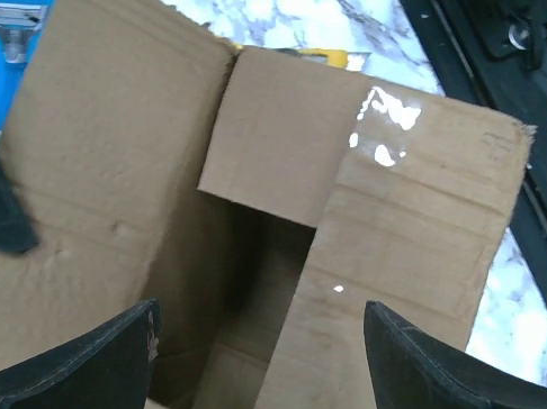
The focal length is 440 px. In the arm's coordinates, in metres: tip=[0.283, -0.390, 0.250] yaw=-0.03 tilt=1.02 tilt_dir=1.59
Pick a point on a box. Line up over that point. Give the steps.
Box: at (355, 189)
Going straight down, the gripper lands at: (272, 314)
Error right in the picture ≈ 0.036 m
Error up in the picture ≈ 0.053 m
Picture right, in the arm's axes = (cos(yaw), sin(yaw)) = (cos(-0.03), sin(-0.03)) = (1.000, -0.030)
Picture up, in the arm's axes = (-sin(yaw), cos(yaw)) = (0.030, 1.000)
Move = error right × picture right + error up × picture up = 0.036 × (1.000, -0.030) + 0.053 × (0.030, 1.000) = (0.038, 0.052) m
Target = tip + move = (0.283, -0.390) + (0.038, 0.052) = (0.321, -0.338) m
Distance to move = √(0.038² + 0.052²) = 0.064 m
Lined up before the move (within 0.02 m)? 0.064 ≥ 0.02, so no
